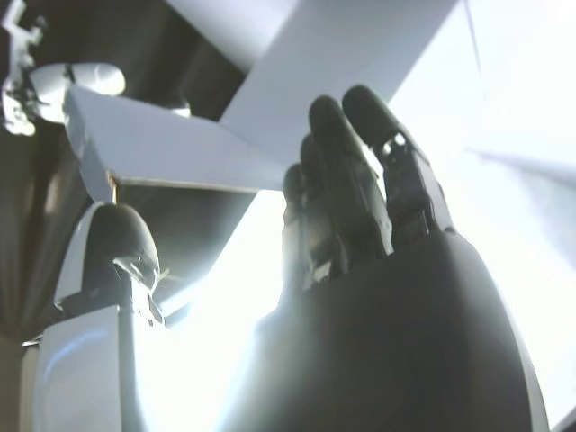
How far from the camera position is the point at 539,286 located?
31.8cm

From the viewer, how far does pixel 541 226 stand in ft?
1.116

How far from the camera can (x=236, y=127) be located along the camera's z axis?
0.309m
